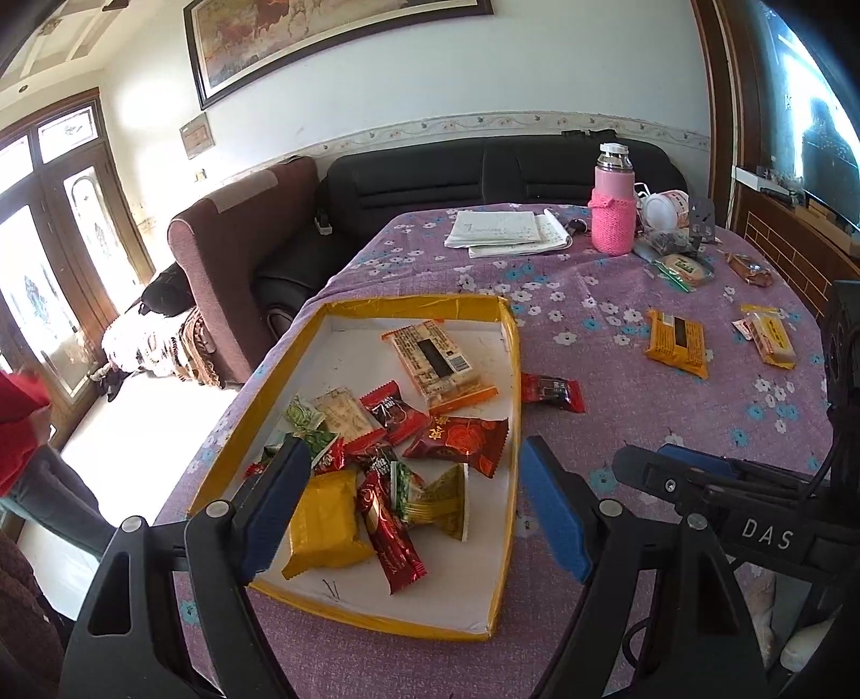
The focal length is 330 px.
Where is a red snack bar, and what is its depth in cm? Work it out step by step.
Location: (464, 440)
Edges: (424, 430), (502, 449)
Size in pixels = √((502 - 424)² + (449 - 430)²) = 80 px
True size ≈ 6.0 cm
Distance = focal length × true size / size in pixels = 330 × 6.0 / 80 = 24.8 cm
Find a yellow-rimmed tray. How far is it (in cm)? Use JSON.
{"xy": [455, 603], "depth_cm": 16.2}
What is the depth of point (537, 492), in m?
0.09
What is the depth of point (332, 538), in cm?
18.4
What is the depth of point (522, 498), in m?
0.21
